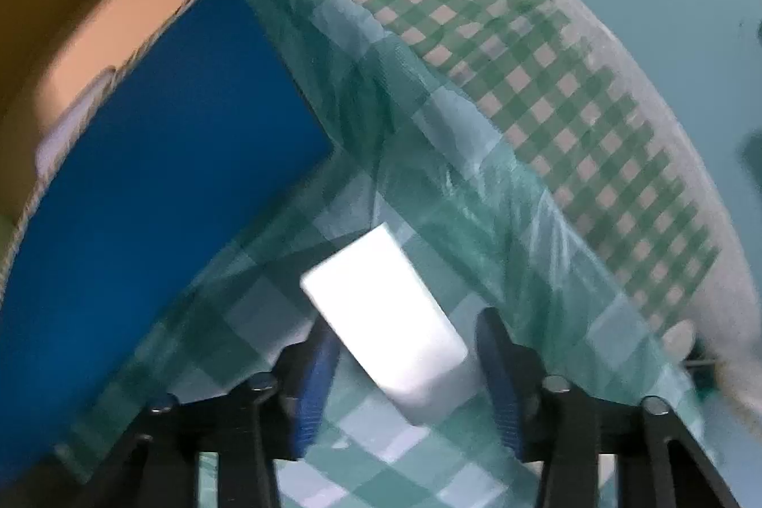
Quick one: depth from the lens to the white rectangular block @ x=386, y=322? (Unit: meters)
0.095 meters.
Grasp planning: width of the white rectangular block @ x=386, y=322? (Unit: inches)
Maybe 1.1 inches.
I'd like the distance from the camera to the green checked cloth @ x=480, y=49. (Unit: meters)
About 0.463 meters from the camera.
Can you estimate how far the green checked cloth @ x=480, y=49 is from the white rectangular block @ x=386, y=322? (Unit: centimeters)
It's about 48.2 centimeters.
